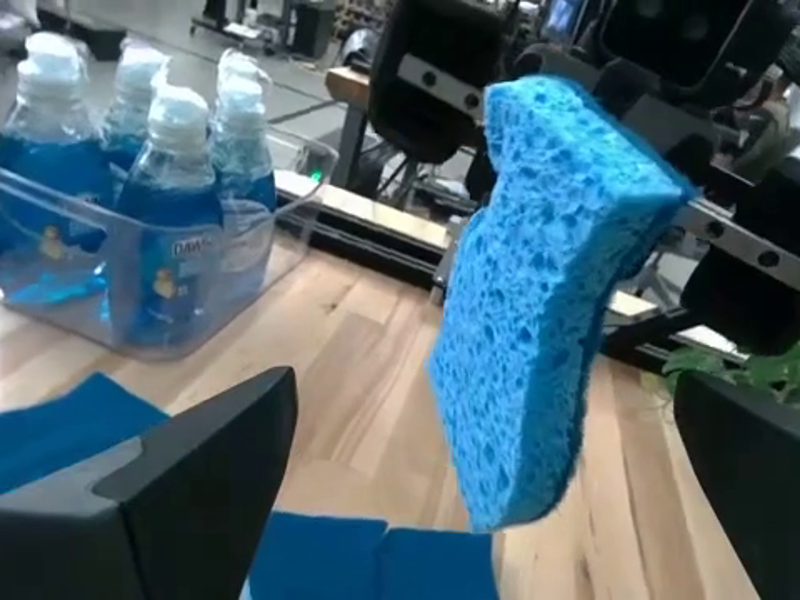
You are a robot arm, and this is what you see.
Prompt: Pushing it away from the image centre, which direction does the sponge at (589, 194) go: left or right?
Response: Right.

Prompt: If a sonar at the camera pinged, whose echo would come back first, the bottle at (164, 274) or the sponge?
Response: The sponge.

Prompt: If a cursor that belongs on the bottle at (164, 274) sat on the sponge instead, which way would it be off, right or left?
Response: Right.

